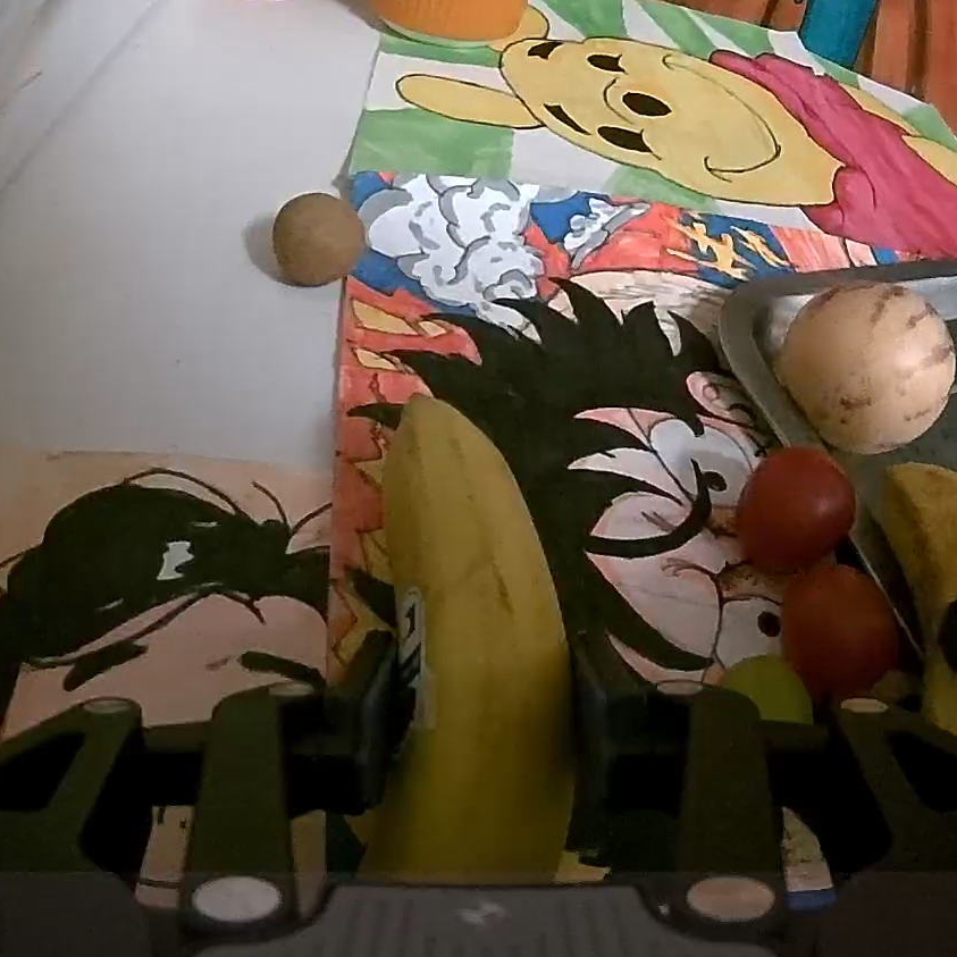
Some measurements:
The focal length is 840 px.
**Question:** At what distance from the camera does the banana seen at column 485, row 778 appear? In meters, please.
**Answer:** About 0.121 meters.

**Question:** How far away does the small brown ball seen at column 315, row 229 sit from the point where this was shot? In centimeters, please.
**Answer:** The small brown ball seen at column 315, row 229 sits about 23.3 centimeters away.

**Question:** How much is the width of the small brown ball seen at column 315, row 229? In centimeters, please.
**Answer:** About 2.7 centimeters.

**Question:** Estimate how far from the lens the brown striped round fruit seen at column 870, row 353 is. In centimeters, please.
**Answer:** About 21.6 centimeters from the camera.

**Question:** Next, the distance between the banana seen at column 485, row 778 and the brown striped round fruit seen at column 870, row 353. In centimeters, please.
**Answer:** Roughly 16.2 centimeters in a straight line.

